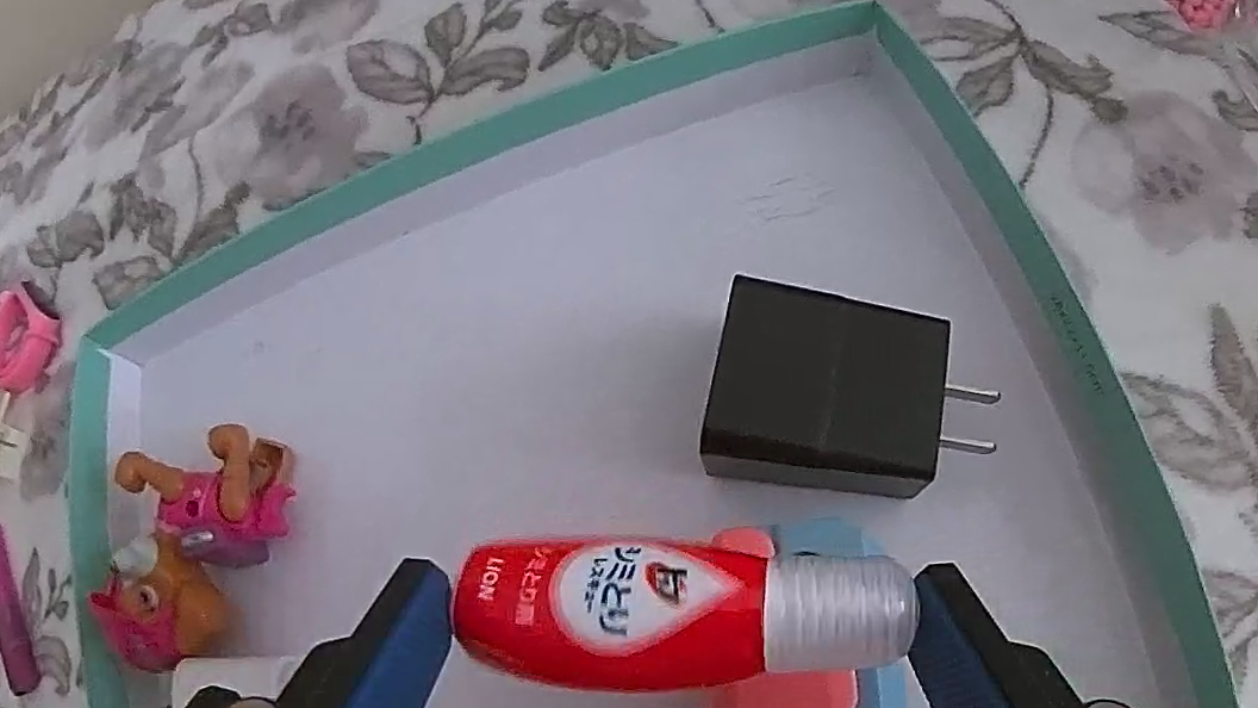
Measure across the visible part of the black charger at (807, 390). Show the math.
Physical size ≈ 5.1 cm
Opposite edges: (712, 372), (941, 416)
Size in pixels = √((941 - 712)² + (416 - 372)²) = 233 px
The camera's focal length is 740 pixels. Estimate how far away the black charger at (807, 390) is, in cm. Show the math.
Depth = focal length × physical size / size in pixels = 740 × 5.1 / 233 = 16.2 cm
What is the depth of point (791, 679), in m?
0.141
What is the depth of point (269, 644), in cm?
18.2
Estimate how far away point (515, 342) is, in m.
0.201
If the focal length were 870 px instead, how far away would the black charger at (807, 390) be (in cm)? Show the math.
Depth = focal length × physical size / size in pixels = 870 × 5.1 / 233 = 19.0 cm
